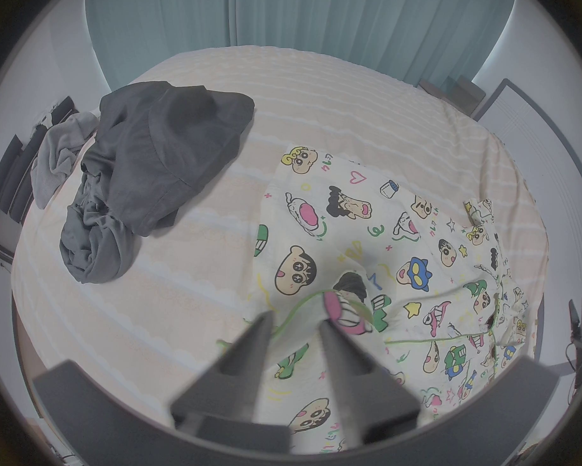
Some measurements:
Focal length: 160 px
depth reading for the spot at pixel (220, 265) (cm) = 16
depth reading for the spot at pixel (300, 291) (cm) = 15
depth reading for the spot at pixel (272, 203) (cm) = 19
depth reading for the spot at pixel (362, 193) (cm) = 20
depth reading for the spot at pixel (388, 223) (cm) = 19
depth reading for the spot at pixel (414, 360) (cm) = 13
